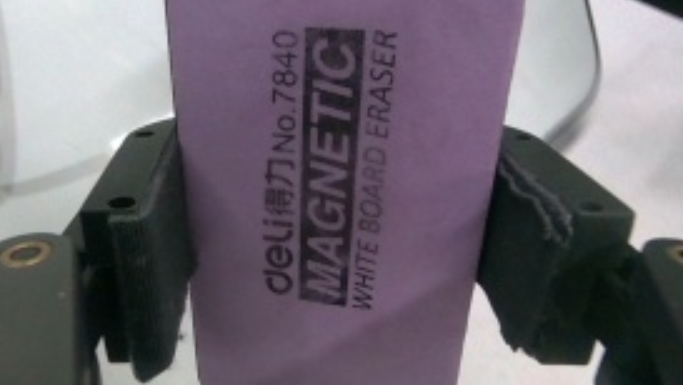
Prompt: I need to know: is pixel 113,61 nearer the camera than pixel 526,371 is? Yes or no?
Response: Yes

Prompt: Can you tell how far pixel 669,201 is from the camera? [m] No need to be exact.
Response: 0.36 m

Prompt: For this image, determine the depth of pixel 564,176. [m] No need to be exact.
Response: 0.09 m

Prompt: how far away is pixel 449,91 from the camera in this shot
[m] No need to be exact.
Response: 0.09 m

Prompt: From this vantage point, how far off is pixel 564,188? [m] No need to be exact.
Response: 0.09 m

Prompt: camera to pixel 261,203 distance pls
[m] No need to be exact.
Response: 0.10 m

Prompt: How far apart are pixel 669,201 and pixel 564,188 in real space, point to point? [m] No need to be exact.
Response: 0.32 m

